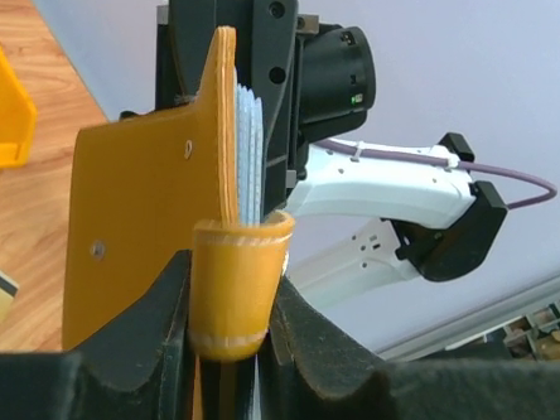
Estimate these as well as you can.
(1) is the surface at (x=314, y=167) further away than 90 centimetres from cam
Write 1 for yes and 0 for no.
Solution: 0
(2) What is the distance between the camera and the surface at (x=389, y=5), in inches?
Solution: 31.7 inches.
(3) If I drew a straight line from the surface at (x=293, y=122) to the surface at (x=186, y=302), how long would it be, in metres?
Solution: 0.172 metres.
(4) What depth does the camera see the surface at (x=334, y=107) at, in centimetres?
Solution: 34.7 centimetres.
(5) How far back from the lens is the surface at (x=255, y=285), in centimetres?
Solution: 10.4 centimetres.
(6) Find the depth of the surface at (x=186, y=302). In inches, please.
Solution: 4.1 inches.
